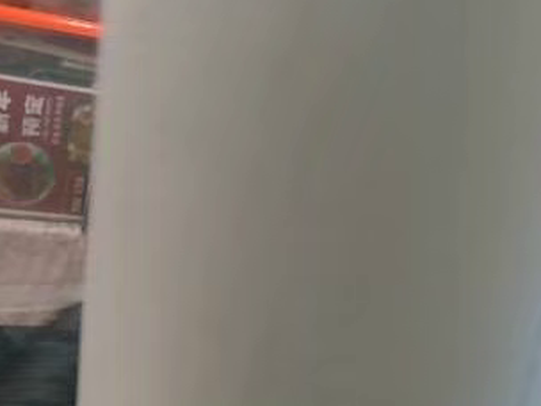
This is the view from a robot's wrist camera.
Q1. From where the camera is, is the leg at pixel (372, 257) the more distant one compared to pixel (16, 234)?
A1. no

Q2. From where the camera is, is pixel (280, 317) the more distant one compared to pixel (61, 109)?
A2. no

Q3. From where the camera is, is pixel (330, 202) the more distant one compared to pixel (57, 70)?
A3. no

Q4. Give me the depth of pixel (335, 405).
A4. 6.0 centimetres

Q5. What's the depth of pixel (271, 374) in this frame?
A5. 6.0 centimetres

